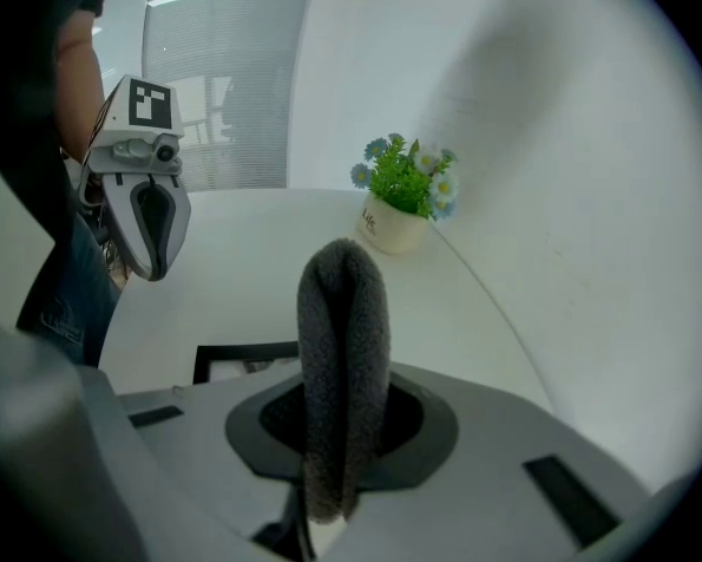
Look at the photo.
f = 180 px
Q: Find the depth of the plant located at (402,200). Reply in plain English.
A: 25.3 cm.
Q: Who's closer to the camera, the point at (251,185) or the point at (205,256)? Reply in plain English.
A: Looks like the point at (205,256).
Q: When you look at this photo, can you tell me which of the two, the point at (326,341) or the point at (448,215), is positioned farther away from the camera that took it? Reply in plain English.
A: It's the point at (448,215).
